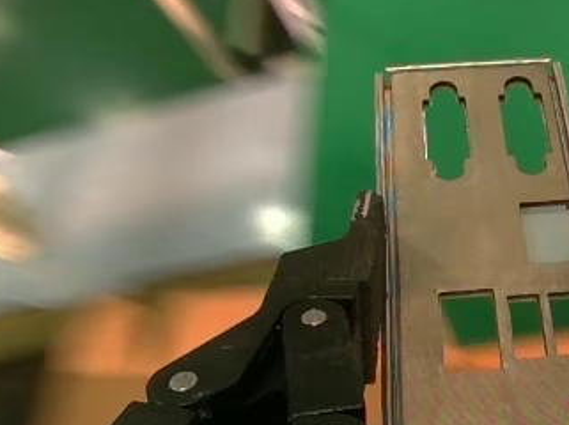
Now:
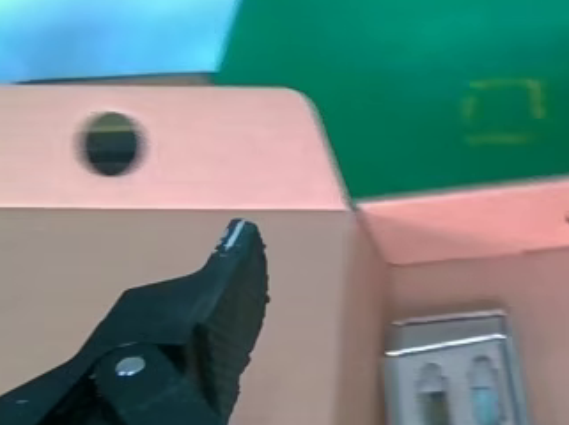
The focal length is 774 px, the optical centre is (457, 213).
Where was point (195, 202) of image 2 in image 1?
hidden
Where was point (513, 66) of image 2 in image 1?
hidden
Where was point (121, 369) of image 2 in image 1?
on the gripper
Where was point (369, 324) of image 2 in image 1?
out of view
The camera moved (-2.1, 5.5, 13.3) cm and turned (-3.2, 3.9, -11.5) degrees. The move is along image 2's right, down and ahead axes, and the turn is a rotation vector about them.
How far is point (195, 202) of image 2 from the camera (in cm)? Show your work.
In image 1: hidden, so can't triangulate
Estimated depth ≈ 27.5 cm
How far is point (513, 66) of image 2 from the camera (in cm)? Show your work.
In image 1: hidden, so can't triangulate
Estimated depth ≈ 36.1 cm
